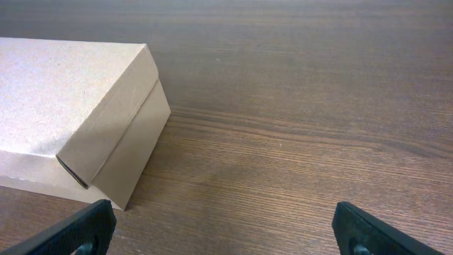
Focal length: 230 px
Across and up/down, how far is the box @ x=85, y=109 from where the TCP is pointing?
[A] left 10.2 cm, then up 1.3 cm
[B] right 10.2 cm, then up 1.3 cm
-> [A] left 10.2 cm, then up 1.3 cm
Along the direction of approach, how far does the box lie ahead of the tips?
[A] 17.3 cm
[B] 4.2 cm
[C] 35.1 cm
[D] 8.5 cm
-> [D] 8.5 cm
